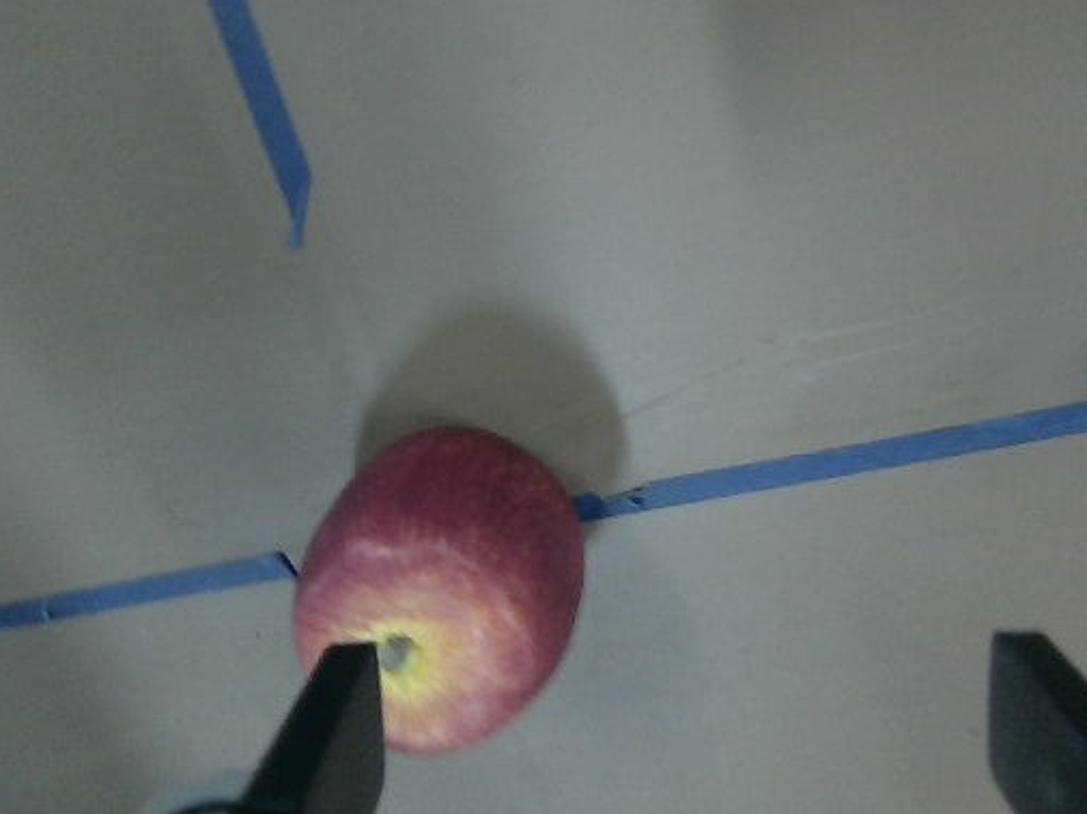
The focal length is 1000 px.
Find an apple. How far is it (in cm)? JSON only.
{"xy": [444, 558], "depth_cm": 24.3}
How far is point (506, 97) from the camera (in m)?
0.256
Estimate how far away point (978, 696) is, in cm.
31.9
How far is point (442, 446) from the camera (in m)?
0.274
